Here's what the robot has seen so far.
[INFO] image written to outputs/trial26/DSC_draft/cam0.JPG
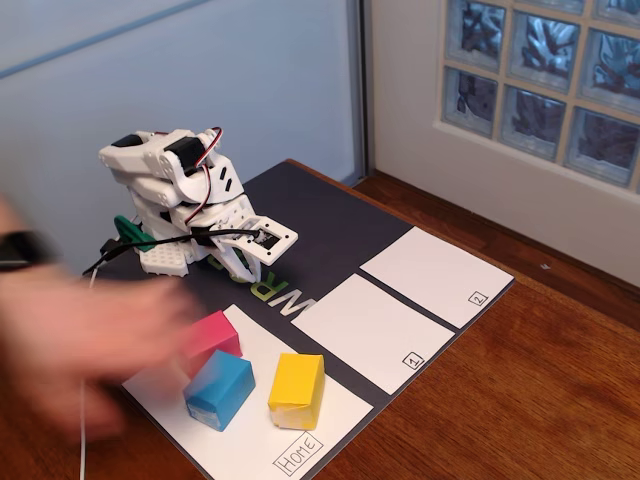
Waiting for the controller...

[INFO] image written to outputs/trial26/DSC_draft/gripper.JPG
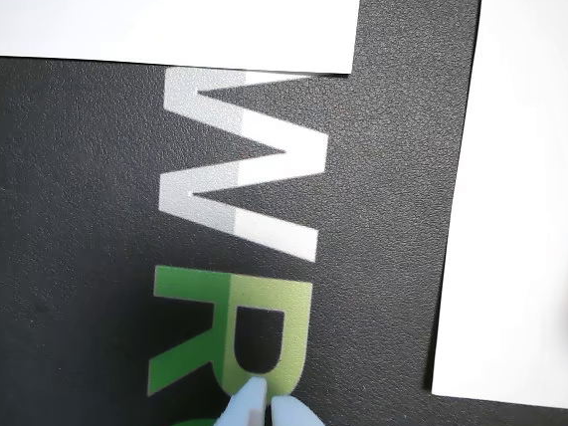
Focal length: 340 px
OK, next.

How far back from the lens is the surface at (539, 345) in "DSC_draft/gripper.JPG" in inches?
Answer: Somewhere near 4.2 inches.
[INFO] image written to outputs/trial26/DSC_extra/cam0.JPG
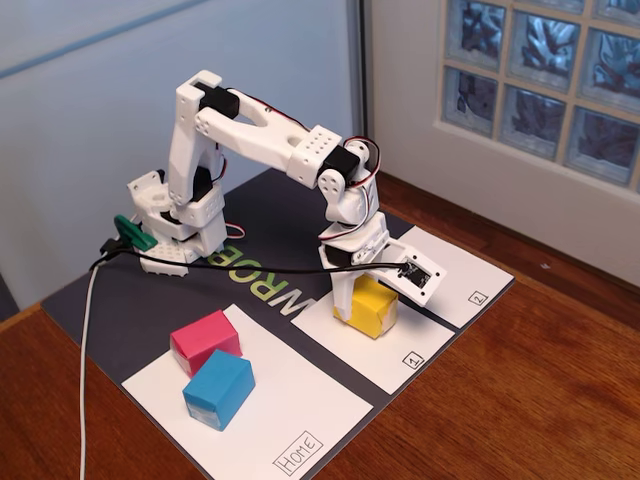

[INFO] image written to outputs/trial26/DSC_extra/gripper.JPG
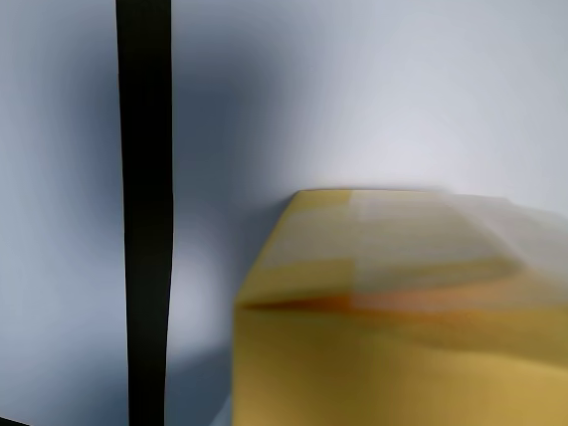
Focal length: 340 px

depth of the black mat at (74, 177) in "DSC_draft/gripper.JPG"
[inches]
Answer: Depth: 4.0 inches.
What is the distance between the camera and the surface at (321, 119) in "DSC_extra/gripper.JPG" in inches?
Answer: That's 3.7 inches.
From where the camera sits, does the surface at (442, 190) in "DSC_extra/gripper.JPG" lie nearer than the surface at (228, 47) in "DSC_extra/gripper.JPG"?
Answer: No
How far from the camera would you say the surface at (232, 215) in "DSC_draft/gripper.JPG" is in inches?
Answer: Maybe 4.1 inches.
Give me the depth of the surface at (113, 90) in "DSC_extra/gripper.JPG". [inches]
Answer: About 3.3 inches.
